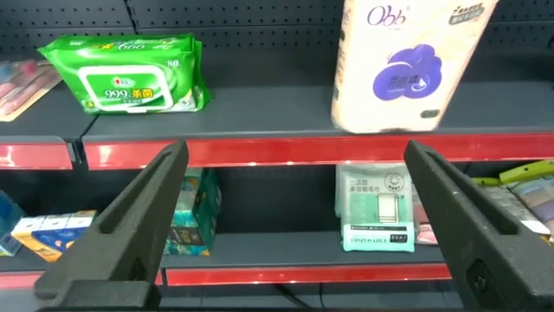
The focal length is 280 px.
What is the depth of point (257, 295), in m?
0.948
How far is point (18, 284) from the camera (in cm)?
66.0
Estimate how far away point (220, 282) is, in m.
0.665
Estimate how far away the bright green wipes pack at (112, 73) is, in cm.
37.0
